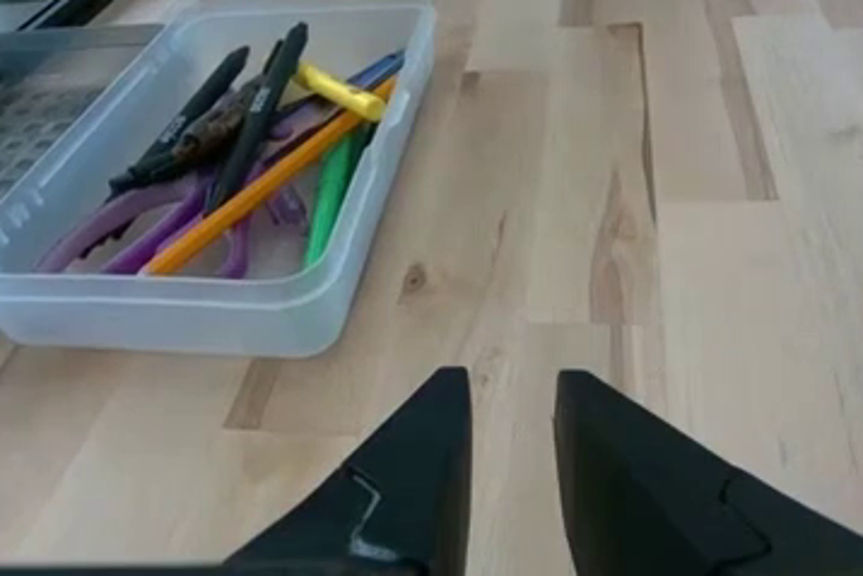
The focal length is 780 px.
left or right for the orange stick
Left, judging by the image.
